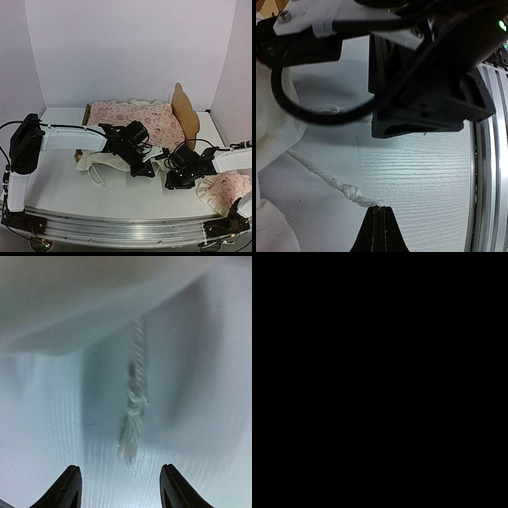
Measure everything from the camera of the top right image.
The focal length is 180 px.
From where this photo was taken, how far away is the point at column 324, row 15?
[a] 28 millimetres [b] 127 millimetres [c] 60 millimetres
c
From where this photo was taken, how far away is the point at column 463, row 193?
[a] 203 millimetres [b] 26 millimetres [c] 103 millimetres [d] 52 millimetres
a
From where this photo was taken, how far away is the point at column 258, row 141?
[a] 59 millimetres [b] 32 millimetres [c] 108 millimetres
c
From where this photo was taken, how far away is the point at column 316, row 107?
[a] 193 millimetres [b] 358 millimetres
a
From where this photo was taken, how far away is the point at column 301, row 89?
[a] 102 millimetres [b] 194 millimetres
b
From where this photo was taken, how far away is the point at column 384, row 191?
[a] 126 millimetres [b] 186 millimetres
b
